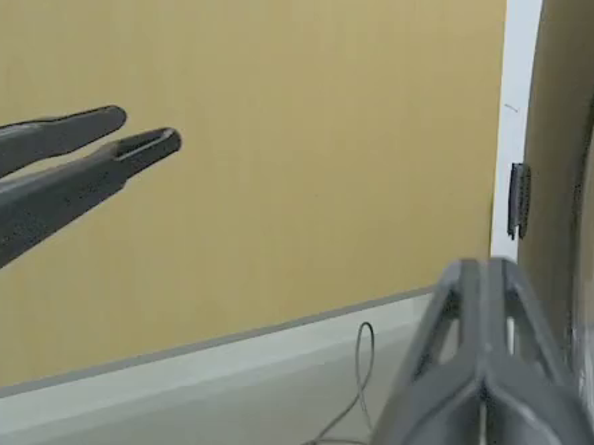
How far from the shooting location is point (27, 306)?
105.3 cm

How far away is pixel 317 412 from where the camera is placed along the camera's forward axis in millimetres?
1090

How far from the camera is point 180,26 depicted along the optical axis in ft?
3.264

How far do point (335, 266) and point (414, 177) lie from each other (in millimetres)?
221

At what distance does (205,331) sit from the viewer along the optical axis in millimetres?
1167

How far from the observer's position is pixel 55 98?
0.974 meters

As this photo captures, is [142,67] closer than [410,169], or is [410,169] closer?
[142,67]

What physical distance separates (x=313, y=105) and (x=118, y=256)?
375 mm

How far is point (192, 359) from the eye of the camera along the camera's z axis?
117.2 centimetres

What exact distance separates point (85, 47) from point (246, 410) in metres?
0.590

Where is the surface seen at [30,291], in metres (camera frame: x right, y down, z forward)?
(-0.368, 0.101, 1.048)

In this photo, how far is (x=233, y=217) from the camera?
1120 millimetres

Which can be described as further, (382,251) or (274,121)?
(382,251)

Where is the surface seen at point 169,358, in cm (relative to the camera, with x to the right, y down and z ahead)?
(-20.2, 22.6, 115.9)

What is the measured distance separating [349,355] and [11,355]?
538 millimetres

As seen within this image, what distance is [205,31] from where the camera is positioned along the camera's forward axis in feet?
3.308

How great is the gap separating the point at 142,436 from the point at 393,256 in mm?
522

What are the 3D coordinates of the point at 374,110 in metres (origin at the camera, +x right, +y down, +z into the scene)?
(0.133, -0.192, 1.150)

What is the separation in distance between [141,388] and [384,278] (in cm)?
45.8

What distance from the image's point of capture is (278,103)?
3.555 ft
